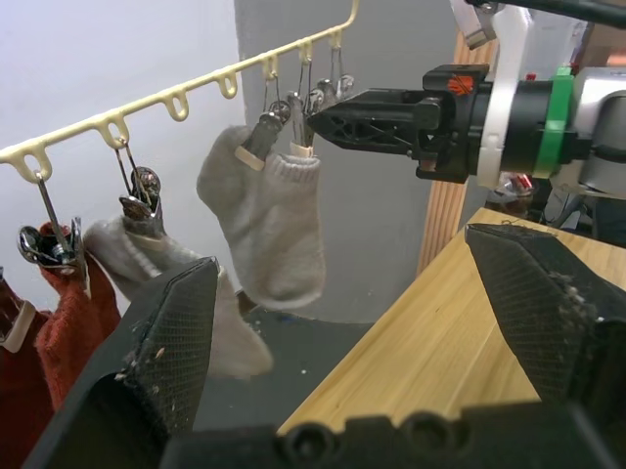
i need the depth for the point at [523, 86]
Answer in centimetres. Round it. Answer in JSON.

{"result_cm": 19}

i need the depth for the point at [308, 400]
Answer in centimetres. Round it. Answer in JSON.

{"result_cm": 32}

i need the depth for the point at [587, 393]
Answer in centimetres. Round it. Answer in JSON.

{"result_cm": 6}

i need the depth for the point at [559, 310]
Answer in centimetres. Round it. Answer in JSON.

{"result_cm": 7}

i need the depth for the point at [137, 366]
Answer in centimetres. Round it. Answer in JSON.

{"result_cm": 6}

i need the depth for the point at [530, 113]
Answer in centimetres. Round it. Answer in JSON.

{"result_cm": 18}

